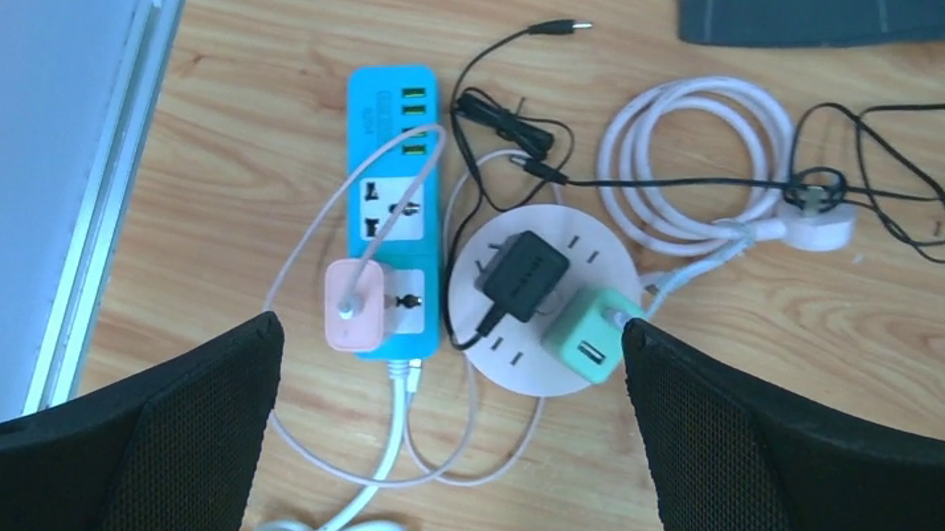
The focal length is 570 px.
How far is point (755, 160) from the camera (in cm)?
31.9
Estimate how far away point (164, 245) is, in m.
0.347
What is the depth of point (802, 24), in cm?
32.0
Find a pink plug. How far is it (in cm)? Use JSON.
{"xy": [354, 326], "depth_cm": 26.2}
